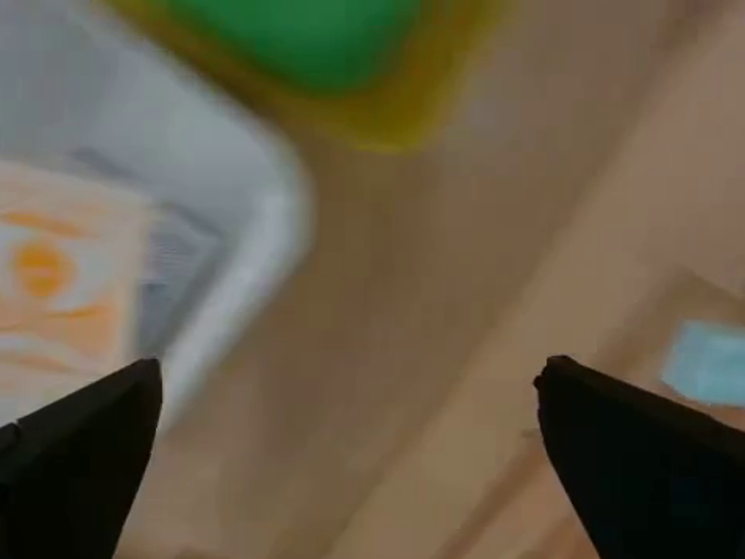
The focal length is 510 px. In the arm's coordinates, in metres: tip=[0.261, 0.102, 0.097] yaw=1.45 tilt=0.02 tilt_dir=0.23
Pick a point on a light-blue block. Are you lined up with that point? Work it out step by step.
Light-blue block: pixel (726, 362)
Where the gripper would land: (322, 238)
Offset right in the picture ≈ 0.172 m
Offset up in the picture ≈ -0.051 m
Picture right, in the arm's axes = (cos(yaw), sin(yaw)) = (cos(1.45), sin(1.45)) = (0.121, 0.993)
Picture up, in the arm's axes = (-sin(yaw), cos(yaw)) = (-0.993, 0.121)
Move = offset right × picture right + offset up × picture up = 0.172 × (0.121, 0.993) + (-0.051) × (-0.993, 0.121) = (0.071, 0.165) m
New position = tip + move = (0.261, 0.102) + (0.071, 0.165) = (0.332, 0.267) m
Distance to move = √(0.071² + 0.165²) = 0.180 m
Lined up (within 0.02 m)? 0.180 ≥ 0.02, so no
